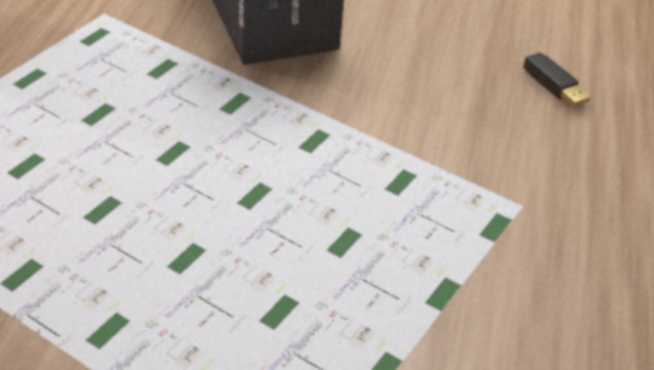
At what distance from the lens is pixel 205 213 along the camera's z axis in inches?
19.84

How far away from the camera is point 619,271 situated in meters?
0.492

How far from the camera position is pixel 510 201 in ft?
1.721

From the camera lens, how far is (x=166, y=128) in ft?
1.807

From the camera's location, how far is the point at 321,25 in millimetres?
599

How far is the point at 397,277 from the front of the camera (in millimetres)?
480

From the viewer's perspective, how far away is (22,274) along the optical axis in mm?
465
